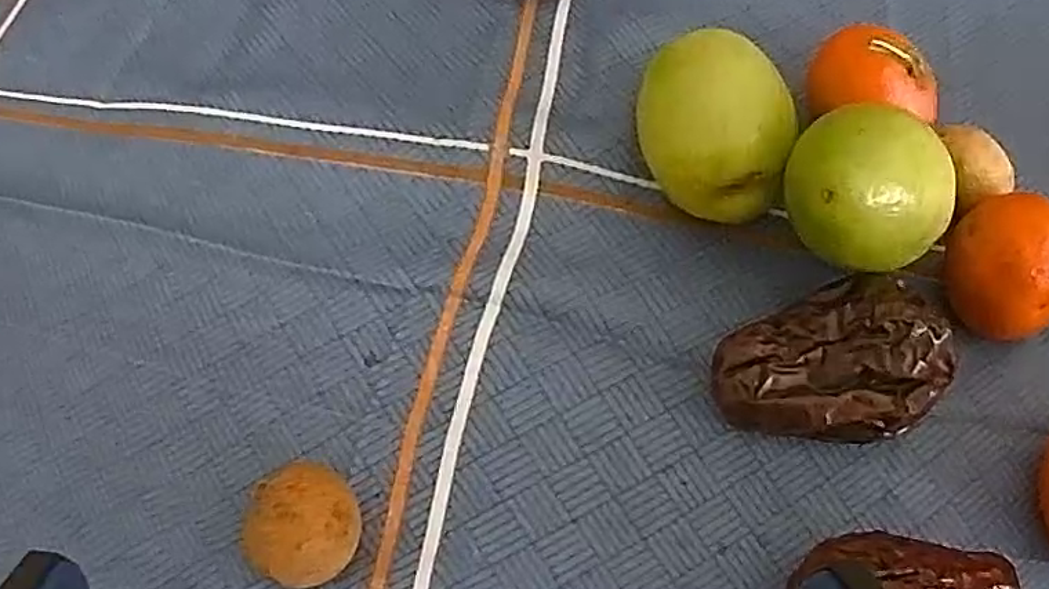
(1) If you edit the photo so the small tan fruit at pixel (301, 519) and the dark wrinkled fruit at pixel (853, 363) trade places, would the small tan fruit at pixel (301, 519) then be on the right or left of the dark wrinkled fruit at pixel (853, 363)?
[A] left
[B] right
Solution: [B]
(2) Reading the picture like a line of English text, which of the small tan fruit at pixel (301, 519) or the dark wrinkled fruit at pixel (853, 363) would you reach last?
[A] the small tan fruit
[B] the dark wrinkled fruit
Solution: [B]
